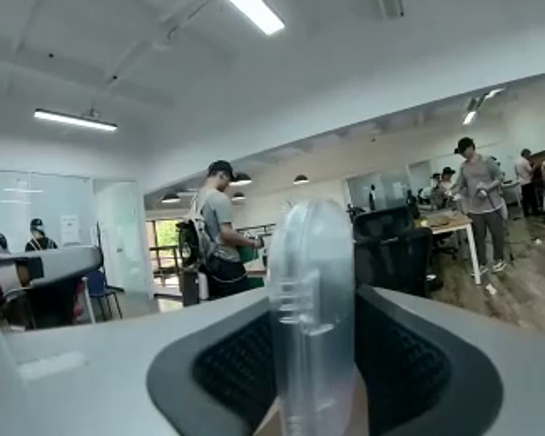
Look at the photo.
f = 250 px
How much further from the lens than the surface at 494,42 is the surface at 141,37? Use m. Roughly is fine. -> 1.1
The surface at 214,20 and the surface at 219,84: which of them is farther from the lens? -> surface at 219,84
Say the depth of the surface at 427,34. Use m. Roughly is fine. -> 2.1
